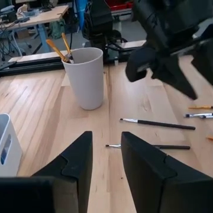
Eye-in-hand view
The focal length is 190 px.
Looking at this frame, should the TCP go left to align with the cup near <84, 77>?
yes
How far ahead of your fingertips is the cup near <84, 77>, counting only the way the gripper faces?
0.274 m along the approach axis.
